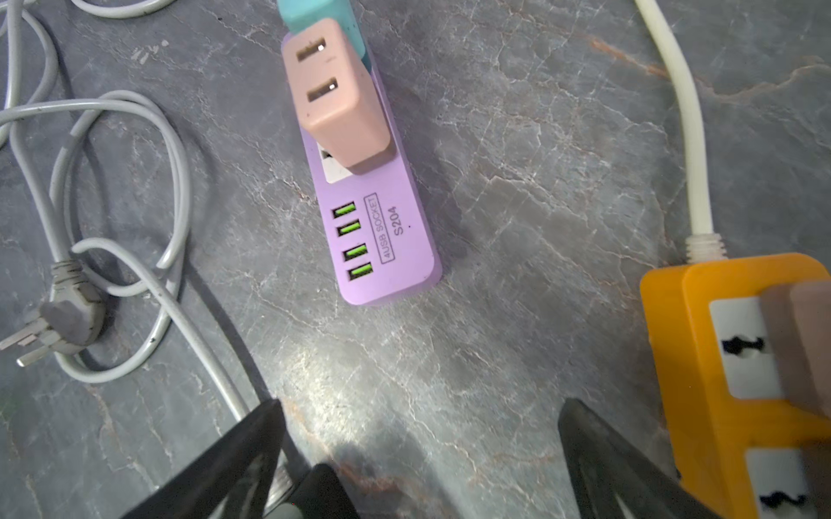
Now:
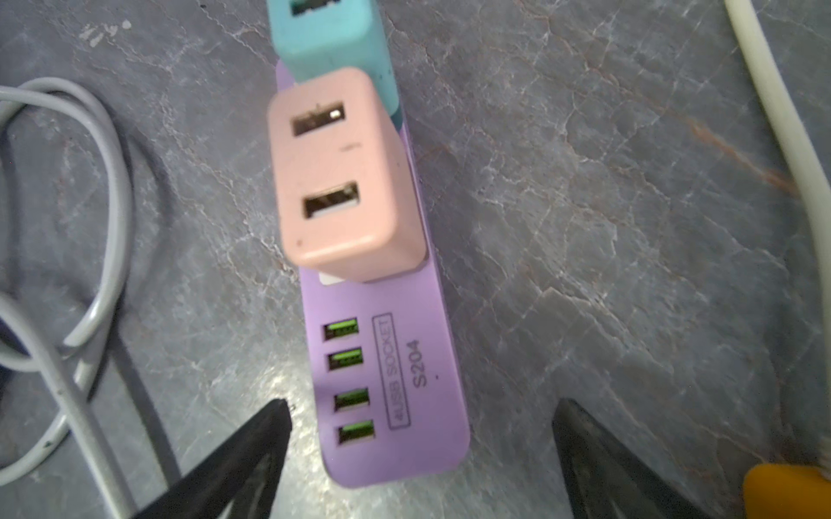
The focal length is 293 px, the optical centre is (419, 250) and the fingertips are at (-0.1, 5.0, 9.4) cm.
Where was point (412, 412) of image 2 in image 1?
[395, 251]
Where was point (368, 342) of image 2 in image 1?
[363, 214]
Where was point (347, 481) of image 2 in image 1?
[357, 301]
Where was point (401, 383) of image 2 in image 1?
[386, 234]
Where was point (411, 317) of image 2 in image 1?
[389, 193]
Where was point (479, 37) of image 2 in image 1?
[429, 4]
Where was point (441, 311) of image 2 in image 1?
[409, 185]
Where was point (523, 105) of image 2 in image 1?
[465, 49]
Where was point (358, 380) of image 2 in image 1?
[358, 239]
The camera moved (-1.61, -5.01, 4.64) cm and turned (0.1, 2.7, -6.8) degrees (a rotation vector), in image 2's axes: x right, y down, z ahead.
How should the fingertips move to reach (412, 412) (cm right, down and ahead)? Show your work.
Match in image 1: (395, 251)
Lens distortion: small
Without the rotation = (395, 251) rotated by (-0.1, -2.7, 6.8) degrees = (381, 248)
Parallax in y = 248 − 412 = -164 px
Pixels from centre = 248 − 250 = -2 px
Depth = (focal length × move down − pixels from centre × move ahead) ÷ parallax = (293 × (-5.01) − (-2) × 4.64) ÷ (-164) = (-1467.93 − (-9.28)) ÷ (-164) = -1458.65 ÷ (-164) = 8.9 cm
Right of the camera ≈ -0.2 cm
Down from the camera ≈ 4.6 cm
Offset = (right, down, depth) − fingertips = (-0.2, 4.6, 8.9) − (-0.1, 5.0, 9.4) = (-0.1, -0.4, -0.5) cm
Between the fingers? yes
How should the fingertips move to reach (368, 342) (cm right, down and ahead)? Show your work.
Match in image 1: (363, 214)
Lens distortion: small
Without the rotation = (363, 214) rotated by (-0.1, -2.7, 6.8) degrees = (353, 207)
Parallax in y = 207 − 342 = -135 px
Pixels from centre = 207 − 250 = -43 px
Depth = (focal length × move down − pixels from centre × move ahead) ÷ parallax = (293 × (-5.01) − (-43) × 4.64) ÷ (-135) = (-1467.93 − (-199.52)) ÷ (-135) = -1268.41 ÷ (-135) = 9.4 cm
Right of the camera ≈ -1.6 cm
Down from the camera ≈ 2.8 cm
Offset = (right, down, depth) − fingertips = (-1.6, 2.8, 9.4) − (-0.1, 5.0, 9.4) = (-1.5, -2.2, 0.0) cm
Between the fingers? no
